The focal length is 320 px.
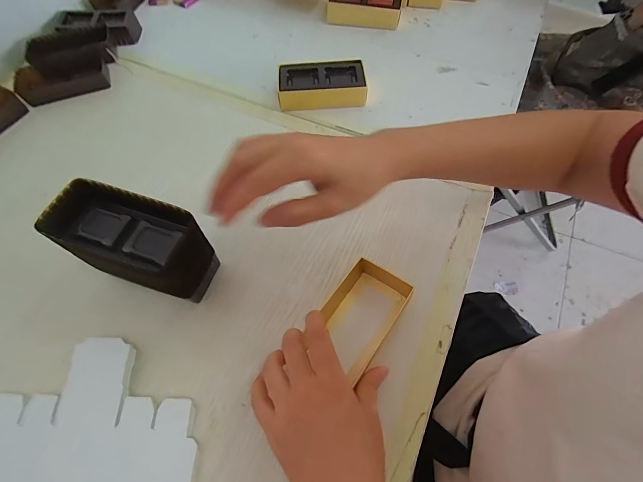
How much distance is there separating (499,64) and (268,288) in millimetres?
452

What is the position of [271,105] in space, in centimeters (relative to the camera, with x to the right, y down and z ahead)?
(-6.9, -18.6, 44.1)

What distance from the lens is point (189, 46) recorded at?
1.654ft

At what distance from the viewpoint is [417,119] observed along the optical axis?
1.397 feet

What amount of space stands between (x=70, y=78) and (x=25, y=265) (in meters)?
0.291

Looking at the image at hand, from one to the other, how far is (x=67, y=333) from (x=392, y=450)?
1.044 feet

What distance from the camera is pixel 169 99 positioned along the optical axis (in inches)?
18.07

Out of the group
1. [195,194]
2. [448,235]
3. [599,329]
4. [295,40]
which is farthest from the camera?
[295,40]

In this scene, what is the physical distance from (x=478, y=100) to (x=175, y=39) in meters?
0.474

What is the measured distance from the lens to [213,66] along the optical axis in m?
0.485

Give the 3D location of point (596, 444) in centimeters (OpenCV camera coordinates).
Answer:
(17.1, 12.7, 20.0)

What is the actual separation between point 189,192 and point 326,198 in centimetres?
26.1

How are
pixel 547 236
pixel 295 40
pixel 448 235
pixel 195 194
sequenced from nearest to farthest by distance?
pixel 448 235
pixel 195 194
pixel 295 40
pixel 547 236

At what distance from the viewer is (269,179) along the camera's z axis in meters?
0.201

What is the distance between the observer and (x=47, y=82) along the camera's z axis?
46.1 cm

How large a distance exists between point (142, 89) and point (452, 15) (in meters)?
0.502

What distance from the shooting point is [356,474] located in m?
0.196

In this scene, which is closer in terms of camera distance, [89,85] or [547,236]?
[89,85]

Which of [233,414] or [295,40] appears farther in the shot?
[295,40]

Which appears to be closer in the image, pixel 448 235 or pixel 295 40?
pixel 448 235

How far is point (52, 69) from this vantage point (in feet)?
1.529

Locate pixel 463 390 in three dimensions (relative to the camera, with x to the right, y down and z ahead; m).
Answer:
(0.173, 0.183, 0.392)

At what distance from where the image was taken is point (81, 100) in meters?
0.457
